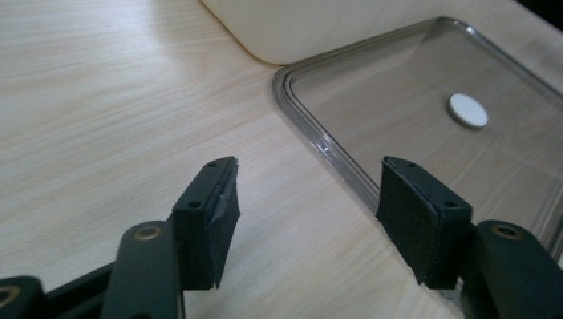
What is the direct line distance between the disc at pixel x=466, y=110 and the spot at x=428, y=185? Measure in mm. Just the number.

206

Report the depth value at the disc at pixel x=466, y=110. Measure in mm. Just the number.

244

What is the depth value of the spot at x=138, y=189? Measure in mm. Just the number.

137

Between the spot at x=12, y=91 and the spot at x=282, y=71, how far is it? Measure in mm. Just the number.

154

Could you estimate how much farther the spot at x=521, y=80 is from the camera than the spot at x=474, y=233? Measure in mm. Just the number.

260

